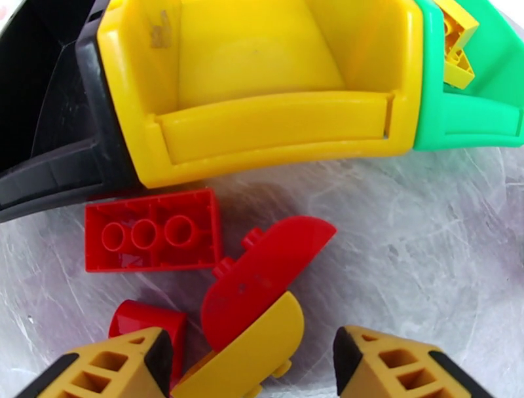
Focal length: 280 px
Query: Put a dot at the midpoint of the yellow plastic brick at (459, 73) and the red block at (162, 232): is the yellow plastic brick at (459, 73) to the dot's right or left?
Result: Right.
Query: If your gaze crosses the photo side to side and lands on the red block at (162, 232) earlier than the yellow plastic brick at (459, 73), which edge is it heading toward, left or right?
Result: Right.
